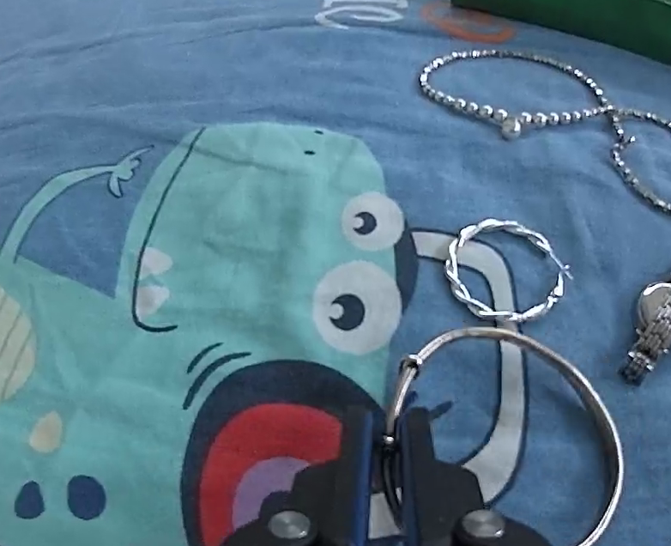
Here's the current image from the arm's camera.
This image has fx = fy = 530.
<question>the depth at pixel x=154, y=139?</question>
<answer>I'd estimate 22.1 centimetres.</answer>
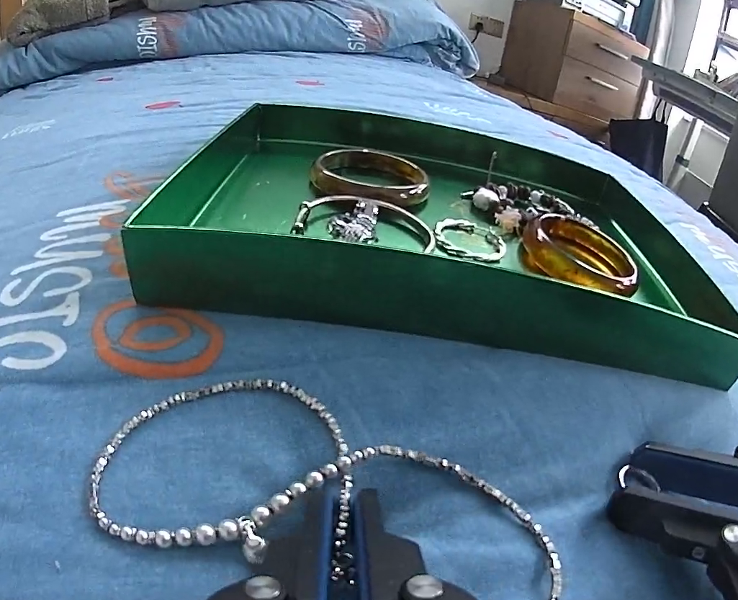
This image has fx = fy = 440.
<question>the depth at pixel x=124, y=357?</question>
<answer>I'd estimate 13.7 centimetres.</answer>
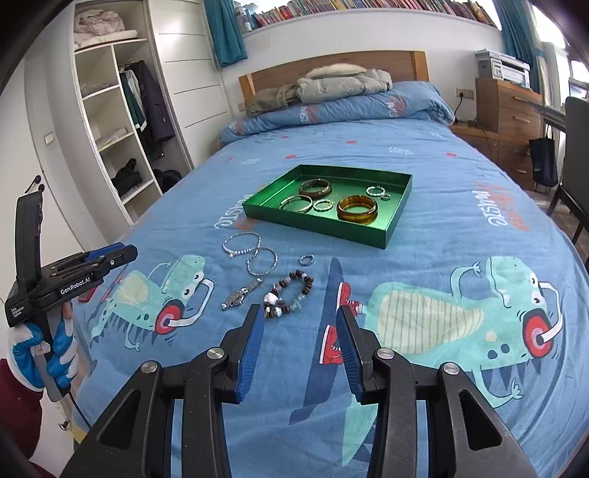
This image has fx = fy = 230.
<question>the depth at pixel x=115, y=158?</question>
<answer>I'd estimate 113.1 centimetres.</answer>
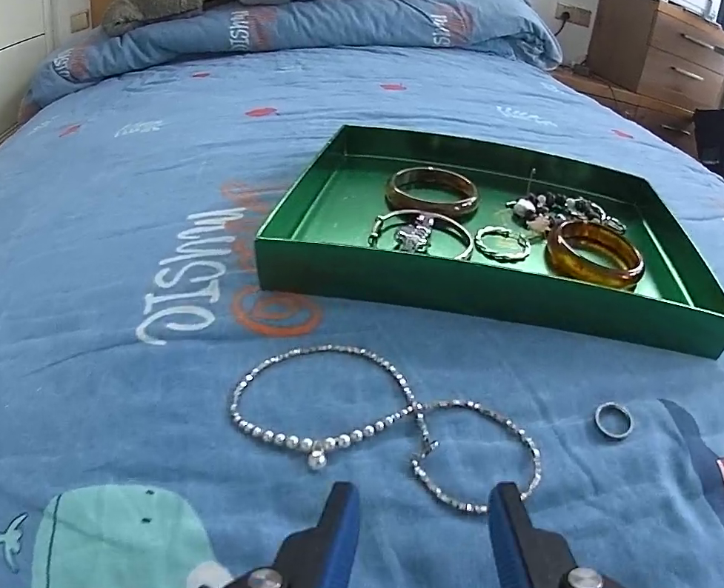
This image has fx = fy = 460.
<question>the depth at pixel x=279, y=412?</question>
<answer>I'd estimate 20.2 centimetres.</answer>
